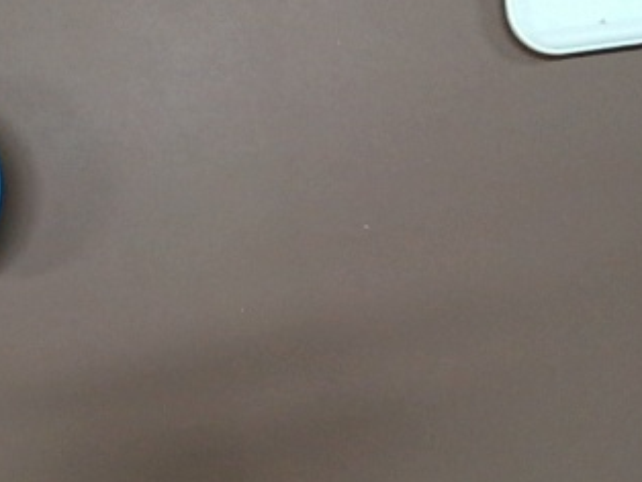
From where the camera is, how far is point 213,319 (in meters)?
0.538

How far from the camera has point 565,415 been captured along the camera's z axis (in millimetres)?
577

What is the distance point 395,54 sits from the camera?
54.1 cm

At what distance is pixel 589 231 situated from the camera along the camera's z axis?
569 millimetres

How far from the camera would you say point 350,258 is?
0.548 metres

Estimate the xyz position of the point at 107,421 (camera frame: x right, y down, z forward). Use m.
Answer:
(-0.147, 0.125, 0.533)

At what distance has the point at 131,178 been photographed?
0.523 m

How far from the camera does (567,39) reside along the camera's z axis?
55.5cm

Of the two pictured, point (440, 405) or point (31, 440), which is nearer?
point (31, 440)

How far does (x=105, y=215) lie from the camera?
522 millimetres

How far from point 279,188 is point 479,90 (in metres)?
0.150

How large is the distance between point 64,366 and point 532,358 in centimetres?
32.3

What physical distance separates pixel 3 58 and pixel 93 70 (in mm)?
61

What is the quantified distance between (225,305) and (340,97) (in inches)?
6.33

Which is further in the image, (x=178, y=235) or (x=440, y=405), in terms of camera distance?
(x=440, y=405)

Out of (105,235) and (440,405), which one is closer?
(105,235)

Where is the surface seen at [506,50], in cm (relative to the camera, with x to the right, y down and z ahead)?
(12.3, -12.9, 55.2)

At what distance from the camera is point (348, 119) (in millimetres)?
540

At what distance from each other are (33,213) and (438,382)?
30.1cm

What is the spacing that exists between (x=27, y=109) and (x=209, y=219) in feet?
0.469

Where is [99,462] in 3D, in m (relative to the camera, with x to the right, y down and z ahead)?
(-0.153, 0.154, 0.534)
